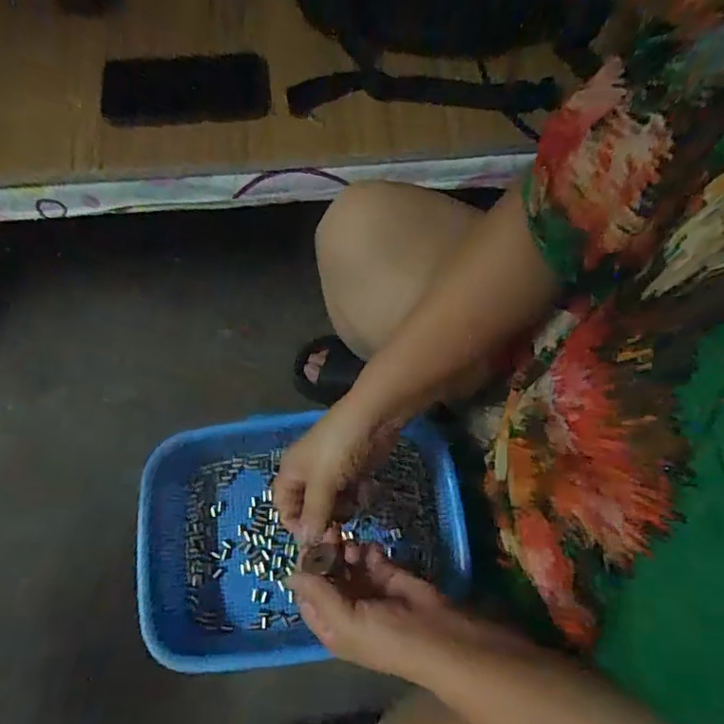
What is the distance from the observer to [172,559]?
53.9cm

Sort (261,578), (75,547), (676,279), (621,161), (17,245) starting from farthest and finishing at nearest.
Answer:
(75,547) → (17,245) → (261,578) → (621,161) → (676,279)

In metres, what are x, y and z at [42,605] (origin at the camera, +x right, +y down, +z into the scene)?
(-0.487, 0.371, 0.827)

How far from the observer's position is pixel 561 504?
0.38 m

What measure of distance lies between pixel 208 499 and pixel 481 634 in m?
0.31

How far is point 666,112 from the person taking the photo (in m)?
0.25

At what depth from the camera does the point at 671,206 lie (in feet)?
0.84

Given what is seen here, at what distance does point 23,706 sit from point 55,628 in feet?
0.33

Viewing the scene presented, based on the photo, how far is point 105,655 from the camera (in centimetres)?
82.1

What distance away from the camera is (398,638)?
1.221 ft

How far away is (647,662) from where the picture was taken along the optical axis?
273 mm

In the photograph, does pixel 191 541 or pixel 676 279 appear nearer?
pixel 676 279

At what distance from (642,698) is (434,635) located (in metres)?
0.13

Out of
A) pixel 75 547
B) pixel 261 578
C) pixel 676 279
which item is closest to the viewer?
pixel 676 279

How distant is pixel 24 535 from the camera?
854 mm

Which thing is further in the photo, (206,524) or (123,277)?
(123,277)

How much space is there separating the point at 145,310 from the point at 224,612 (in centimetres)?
52.0

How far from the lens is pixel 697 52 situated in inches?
9.28

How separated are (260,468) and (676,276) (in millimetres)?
434

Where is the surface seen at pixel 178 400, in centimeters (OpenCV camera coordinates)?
(-31.8, 6.7, 93.9)

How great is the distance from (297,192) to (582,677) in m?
0.48

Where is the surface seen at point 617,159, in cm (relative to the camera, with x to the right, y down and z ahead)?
(13.8, -11.0, 29.4)

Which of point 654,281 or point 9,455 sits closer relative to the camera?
point 654,281
